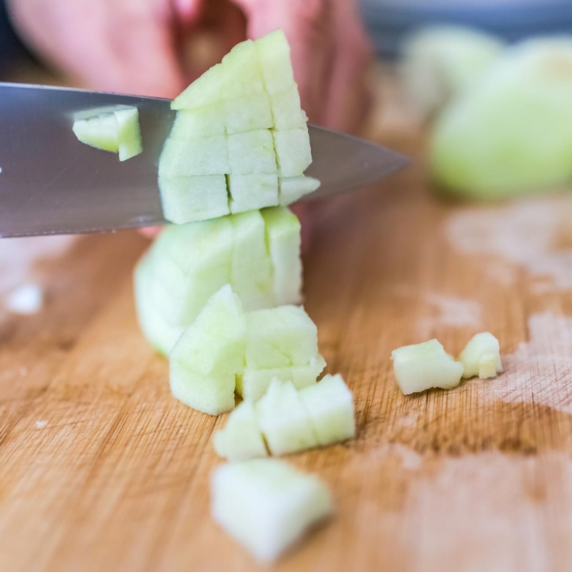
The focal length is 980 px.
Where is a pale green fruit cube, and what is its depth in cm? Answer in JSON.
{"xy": [266, 504], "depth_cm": 21.0}
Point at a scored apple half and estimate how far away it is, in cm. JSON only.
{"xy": [237, 137], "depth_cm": 26.1}
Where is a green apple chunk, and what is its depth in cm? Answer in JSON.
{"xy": [209, 355], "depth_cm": 25.2}
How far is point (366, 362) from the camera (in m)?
0.281
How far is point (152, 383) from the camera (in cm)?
27.9
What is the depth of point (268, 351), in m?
0.257
